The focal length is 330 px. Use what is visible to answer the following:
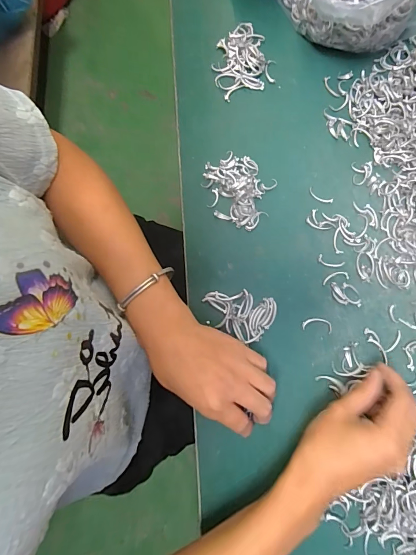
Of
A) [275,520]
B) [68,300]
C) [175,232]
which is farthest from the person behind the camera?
[175,232]

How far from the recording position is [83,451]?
0.25 m

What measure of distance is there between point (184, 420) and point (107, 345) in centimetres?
24.5

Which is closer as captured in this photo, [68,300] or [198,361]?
[68,300]

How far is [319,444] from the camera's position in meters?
0.28

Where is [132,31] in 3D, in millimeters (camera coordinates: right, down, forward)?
(-283, -961, 1144)

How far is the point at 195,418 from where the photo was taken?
371 mm

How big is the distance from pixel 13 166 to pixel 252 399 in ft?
0.91

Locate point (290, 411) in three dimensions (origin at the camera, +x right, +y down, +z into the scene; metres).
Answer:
(0.086, 0.121, 0.347)

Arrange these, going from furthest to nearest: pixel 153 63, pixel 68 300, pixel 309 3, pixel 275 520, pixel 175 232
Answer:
1. pixel 153 63
2. pixel 175 232
3. pixel 309 3
4. pixel 275 520
5. pixel 68 300

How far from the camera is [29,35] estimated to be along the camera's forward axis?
0.99 meters

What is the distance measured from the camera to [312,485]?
27.4 cm

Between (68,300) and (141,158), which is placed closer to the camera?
(68,300)

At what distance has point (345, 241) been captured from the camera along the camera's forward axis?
13.59 inches

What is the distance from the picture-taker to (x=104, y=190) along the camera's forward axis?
33.5cm

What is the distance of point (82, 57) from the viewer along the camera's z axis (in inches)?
47.68

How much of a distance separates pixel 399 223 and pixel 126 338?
0.30m

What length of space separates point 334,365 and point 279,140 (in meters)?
0.26

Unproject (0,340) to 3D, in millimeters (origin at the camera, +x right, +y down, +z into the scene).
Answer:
(-107, 27, 205)

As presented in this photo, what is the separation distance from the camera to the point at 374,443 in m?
0.26

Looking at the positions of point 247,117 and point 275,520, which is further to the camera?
point 247,117

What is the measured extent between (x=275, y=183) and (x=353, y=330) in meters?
0.18

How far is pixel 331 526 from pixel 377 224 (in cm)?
29.0
